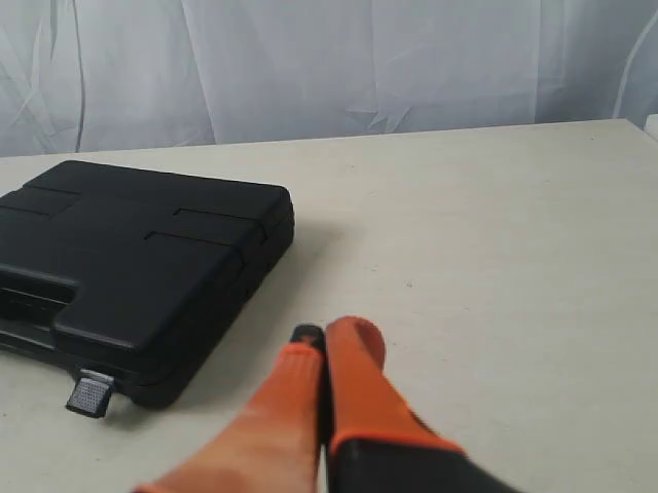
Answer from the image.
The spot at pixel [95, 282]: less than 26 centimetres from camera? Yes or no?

No.

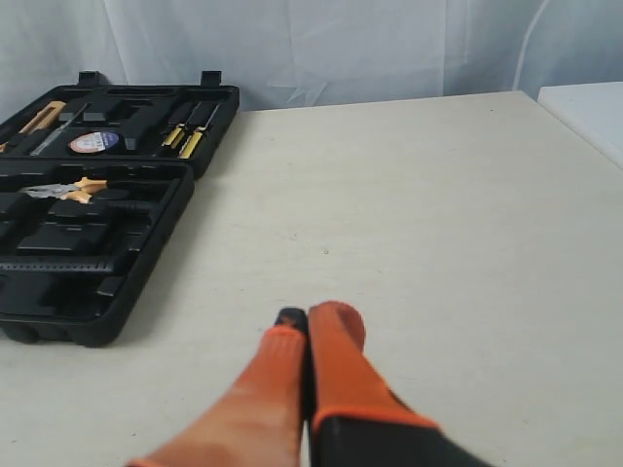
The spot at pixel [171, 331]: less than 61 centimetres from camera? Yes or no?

Yes.

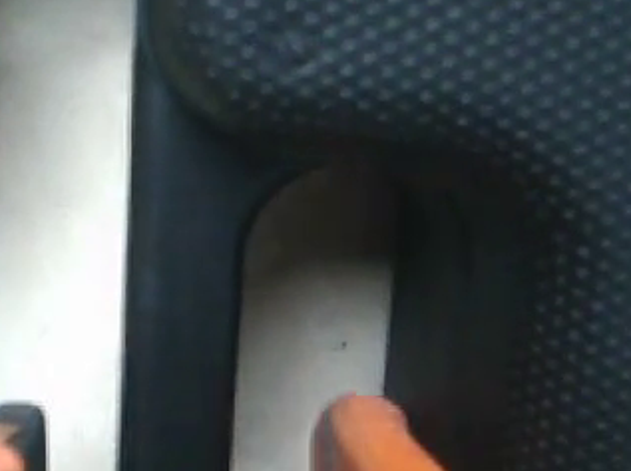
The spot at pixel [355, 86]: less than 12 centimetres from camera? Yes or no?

Yes.

